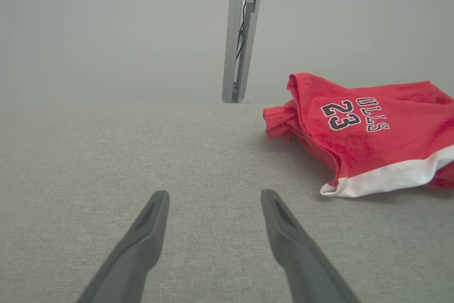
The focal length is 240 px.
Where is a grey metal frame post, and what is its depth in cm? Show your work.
Position in the image: (232, 90)
Edge pixels: (225, 48), (251, 52)
Span in pixels = sqrt((251 - 225)^2 + (52 - 48)^2) = 26 px
True span: about 7.2 cm
Distance = focal length * true span / span in pixels = 240 * 7.2 / 26 = 66.5 cm
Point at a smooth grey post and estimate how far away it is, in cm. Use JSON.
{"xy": [232, 32], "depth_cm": 59.5}
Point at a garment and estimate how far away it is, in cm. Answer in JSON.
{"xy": [399, 137], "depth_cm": 22.6}
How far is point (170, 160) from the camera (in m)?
0.271
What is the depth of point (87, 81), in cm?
64.5
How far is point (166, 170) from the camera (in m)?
0.257
